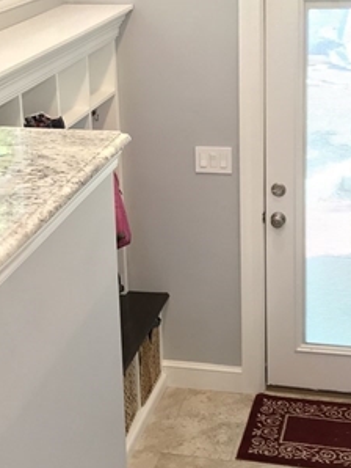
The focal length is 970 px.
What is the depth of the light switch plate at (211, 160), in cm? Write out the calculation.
Edge pixels: (194, 160), (233, 160)
Physical size ≈ 17.7 cm
Size in the image = 233 − 194 = 39 px
Distance from the camera = focal length × physical size ÷ size in the image = 970 × 17.7 ÷ 39 = 440.2 cm
